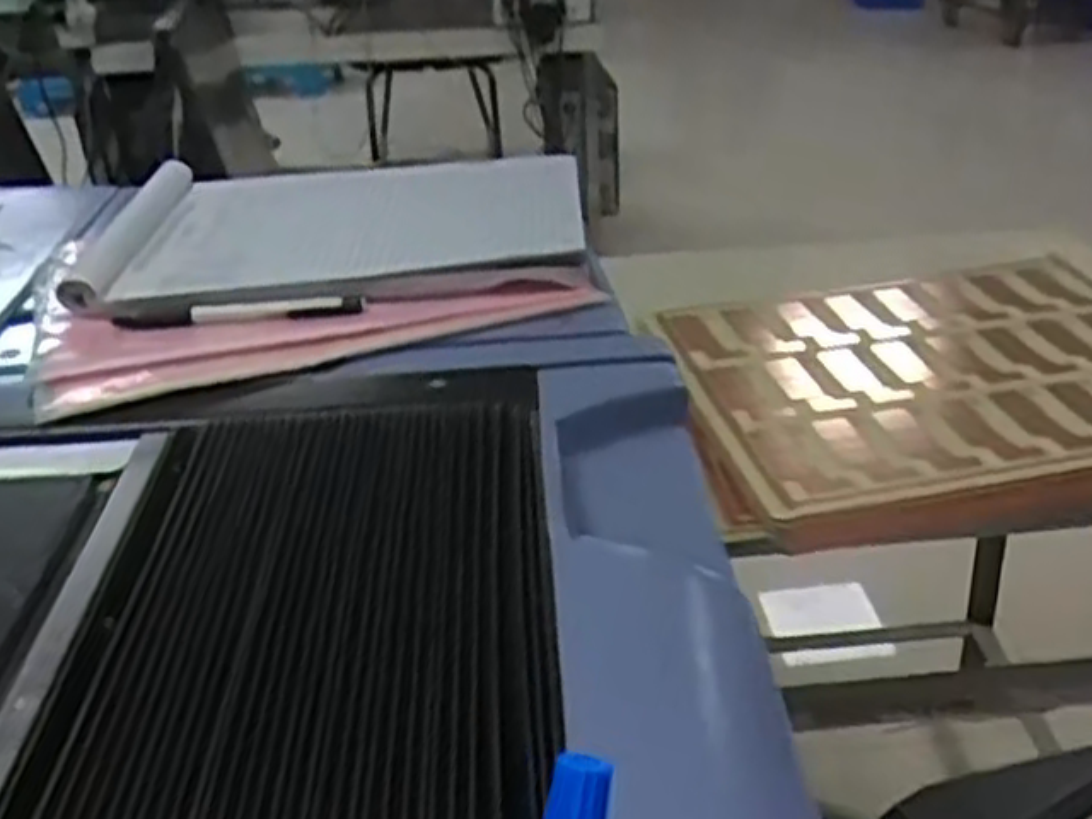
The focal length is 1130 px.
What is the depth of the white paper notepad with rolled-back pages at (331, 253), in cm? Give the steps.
Endpoints: (59, 286), (587, 240)
Actual size ~ 33.8 cm
Size in pixels = sqrt((587 - 59)**2 + (286 - 240)**2) = 530 px
Depth = focal length * actual size / size in pixels = 1130 * 33.8 / 530 = 72.1 cm
